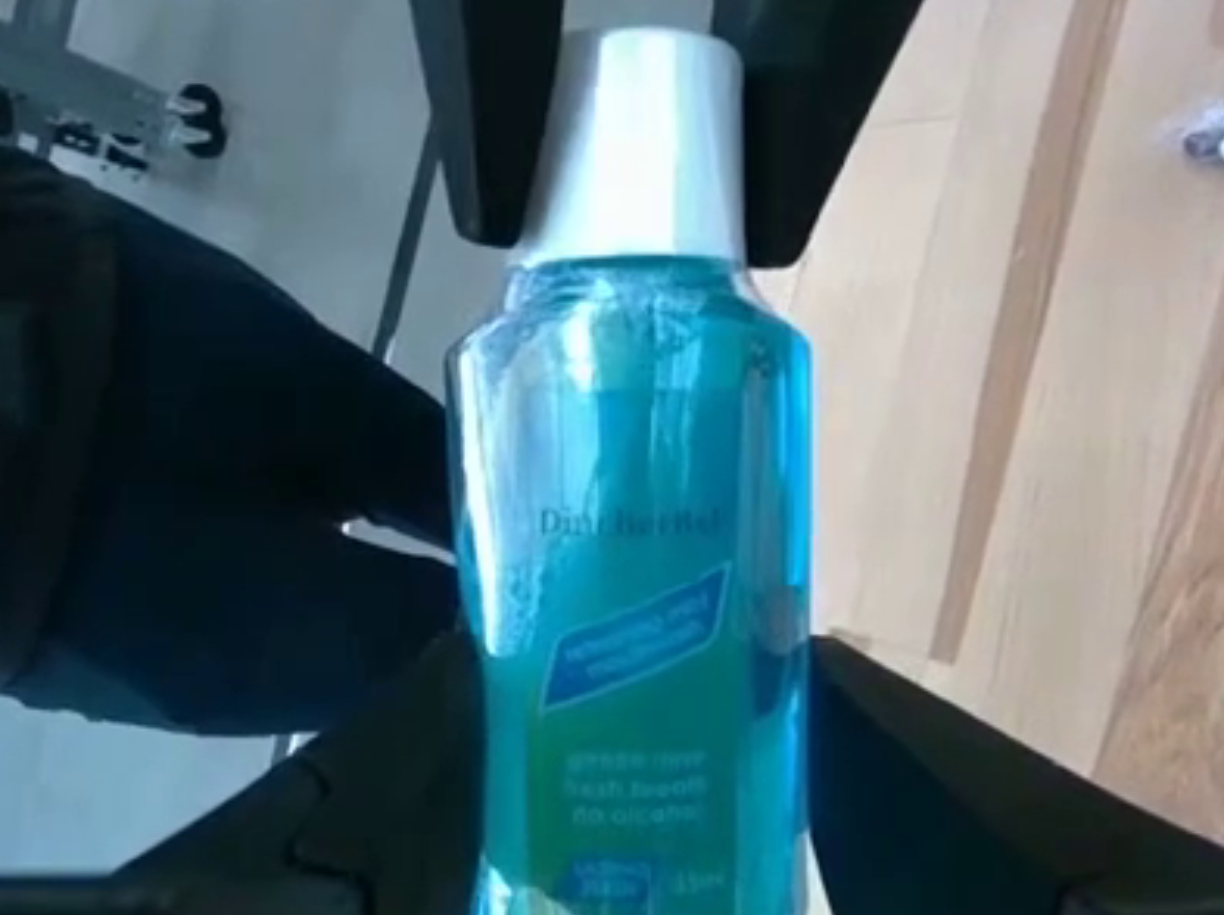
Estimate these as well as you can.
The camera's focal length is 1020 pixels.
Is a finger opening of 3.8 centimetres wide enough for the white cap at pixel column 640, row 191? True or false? true
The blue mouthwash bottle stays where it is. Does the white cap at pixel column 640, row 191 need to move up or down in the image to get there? down
